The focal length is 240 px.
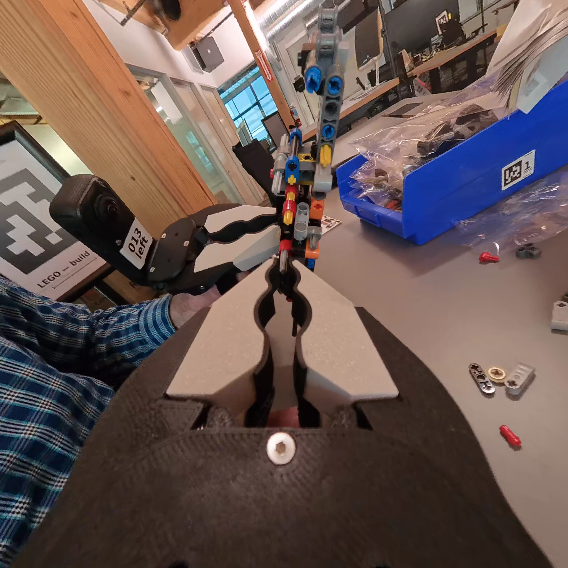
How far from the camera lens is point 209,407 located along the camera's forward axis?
6.2cm

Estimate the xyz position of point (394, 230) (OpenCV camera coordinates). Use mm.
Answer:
(151, -73, 325)

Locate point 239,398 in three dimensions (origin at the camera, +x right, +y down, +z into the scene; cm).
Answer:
(-1.3, 3.3, 6.8)

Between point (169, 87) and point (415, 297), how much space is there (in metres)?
4.782

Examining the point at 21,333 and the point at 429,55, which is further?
the point at 429,55

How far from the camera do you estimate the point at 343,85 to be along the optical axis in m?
0.090

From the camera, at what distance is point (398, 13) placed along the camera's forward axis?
167.48 inches

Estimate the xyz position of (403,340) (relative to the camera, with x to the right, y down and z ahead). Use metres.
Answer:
(0.114, 0.054, 0.229)

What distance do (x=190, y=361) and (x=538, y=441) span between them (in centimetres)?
19.9

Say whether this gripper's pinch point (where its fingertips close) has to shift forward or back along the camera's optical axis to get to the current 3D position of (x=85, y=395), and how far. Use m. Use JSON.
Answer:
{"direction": "forward", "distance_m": 0.093}

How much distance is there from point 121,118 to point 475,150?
68.0 centimetres

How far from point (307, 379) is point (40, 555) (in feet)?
0.194

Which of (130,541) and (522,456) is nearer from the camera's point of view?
(130,541)

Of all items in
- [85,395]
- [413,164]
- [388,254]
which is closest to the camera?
[85,395]

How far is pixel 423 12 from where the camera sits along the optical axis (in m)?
4.186

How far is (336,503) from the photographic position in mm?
42

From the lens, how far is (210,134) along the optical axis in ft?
14.473

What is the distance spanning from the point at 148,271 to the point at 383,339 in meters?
0.223

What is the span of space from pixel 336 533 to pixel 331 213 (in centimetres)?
58.5

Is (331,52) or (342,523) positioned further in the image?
(331,52)

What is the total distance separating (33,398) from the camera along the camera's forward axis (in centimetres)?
20.4

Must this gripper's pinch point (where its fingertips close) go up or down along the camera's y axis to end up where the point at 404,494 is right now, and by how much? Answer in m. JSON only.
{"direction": "down", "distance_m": 0.053}

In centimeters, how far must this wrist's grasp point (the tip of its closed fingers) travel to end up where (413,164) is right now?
24.0

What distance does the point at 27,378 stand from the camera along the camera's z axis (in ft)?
0.689

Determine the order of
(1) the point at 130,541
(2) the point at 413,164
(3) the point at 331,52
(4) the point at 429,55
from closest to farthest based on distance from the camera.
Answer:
(1) the point at 130,541 < (3) the point at 331,52 < (2) the point at 413,164 < (4) the point at 429,55

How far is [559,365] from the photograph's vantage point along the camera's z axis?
159 millimetres

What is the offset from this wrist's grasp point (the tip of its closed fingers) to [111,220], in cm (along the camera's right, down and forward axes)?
(-13.7, -3.5, 3.6)
